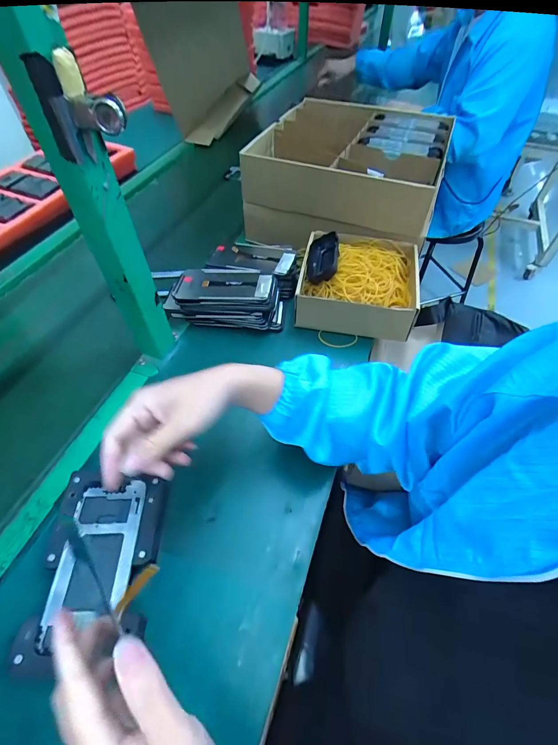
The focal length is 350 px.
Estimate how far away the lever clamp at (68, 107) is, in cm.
29.2
